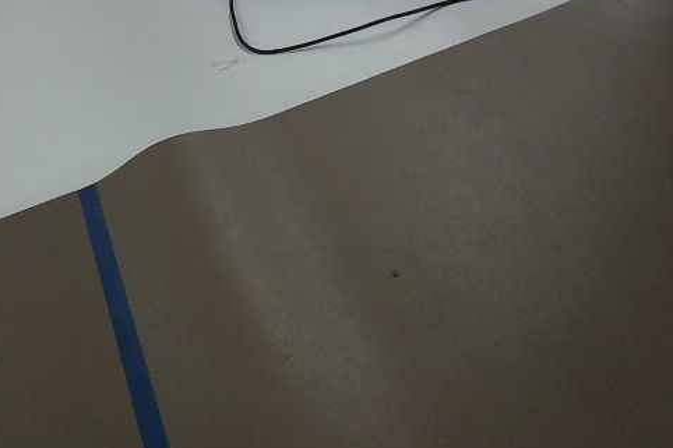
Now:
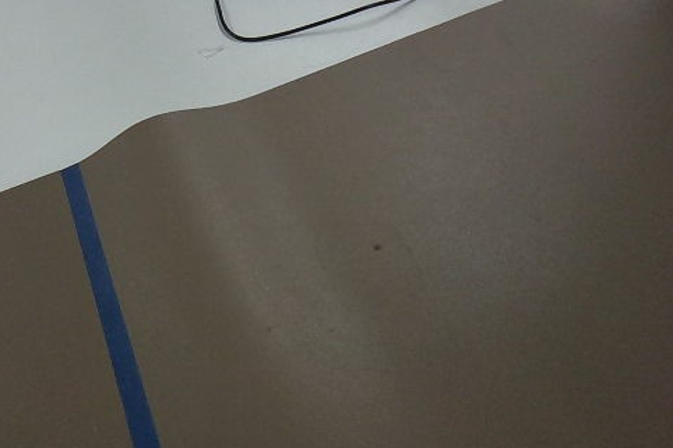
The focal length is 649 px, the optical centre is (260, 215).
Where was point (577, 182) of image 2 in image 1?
[598, 209]
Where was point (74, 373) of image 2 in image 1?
[91, 399]
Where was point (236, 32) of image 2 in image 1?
[251, 45]
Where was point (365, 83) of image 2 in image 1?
[383, 104]
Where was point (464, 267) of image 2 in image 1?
[483, 296]
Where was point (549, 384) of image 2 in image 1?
[570, 419]
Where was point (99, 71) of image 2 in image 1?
[115, 83]
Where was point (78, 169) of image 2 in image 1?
[95, 190]
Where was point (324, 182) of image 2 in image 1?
[342, 206]
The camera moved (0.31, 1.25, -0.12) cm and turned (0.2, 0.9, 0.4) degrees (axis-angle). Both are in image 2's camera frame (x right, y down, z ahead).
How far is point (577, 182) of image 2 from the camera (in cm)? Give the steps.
Match in image 1: (598, 209)
Lens distortion: small
With the camera's turn undone = (598, 209) rotated by (-0.2, -0.9, -0.4) degrees = (585, 209)
Shift in y = 209 - 182 = 27 px
Pixels from centre = 209 - 215 = -6 px
Depth = (focal length * move down - pixels from centre * move ahead) / shift = (649 * 1.25 - (-6) * (-0.12)) / 27 = (811.25 - 0.72) / 27 = 810.53 / 27 = 30.0 cm
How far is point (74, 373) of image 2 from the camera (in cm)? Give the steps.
Match in image 1: (91, 399)
Lens distortion: small
With the camera's turn undone = (91, 399) rotated by (-0.2, -0.9, -0.4) degrees = (81, 403)
Shift in y = 403 - 373 = 30 px
Pixels from centre = 403 - 215 = 188 px
Depth = (focal length * move down - pixels from centre * move ahead) / shift = (649 * 1.25 - 188 * (-0.12)) / 30 = (811.25 - (-22.56)) / 30 = 833.81 / 30 = 27.8 cm
